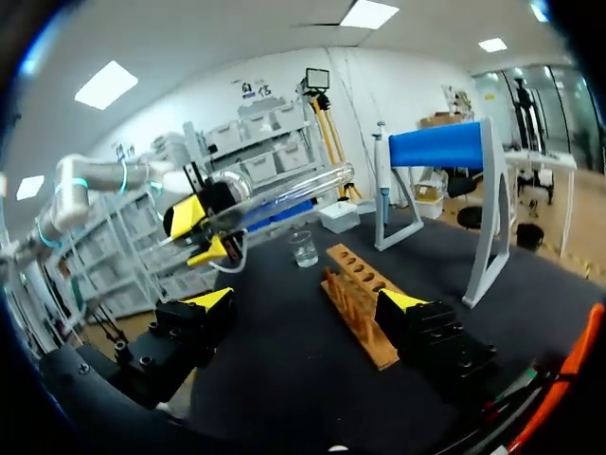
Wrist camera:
Q: If you measured from the camera, how much farther would point x=358, y=123 be than point x=293, y=217 (metres)? Tell me briefly.
A: I'd say 0.55 m.
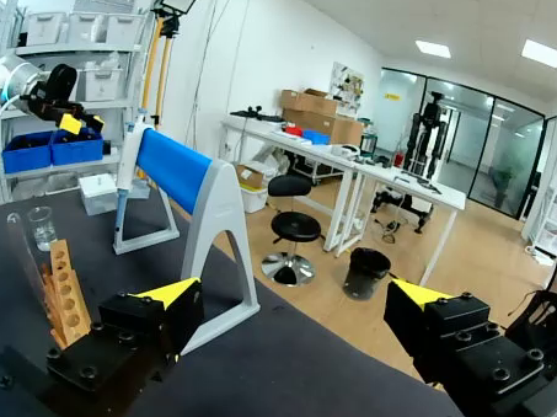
Q: If you measured from the camera, how much farther would point x=442, y=251 be than point x=352, y=332 (metres)? Tell me briefly.
A: I'd say 0.95 m.
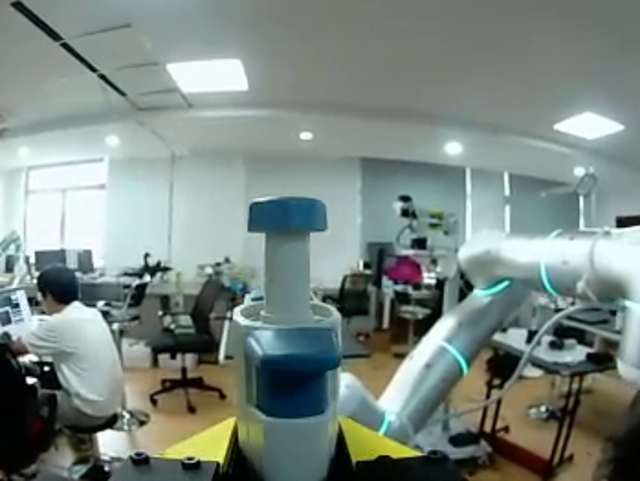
Q: If you measured from the camera, how much farther would point x=35, y=248 be than point x=598, y=125 (metres)? Tell me briefly.
A: I'd say 1.68 m.
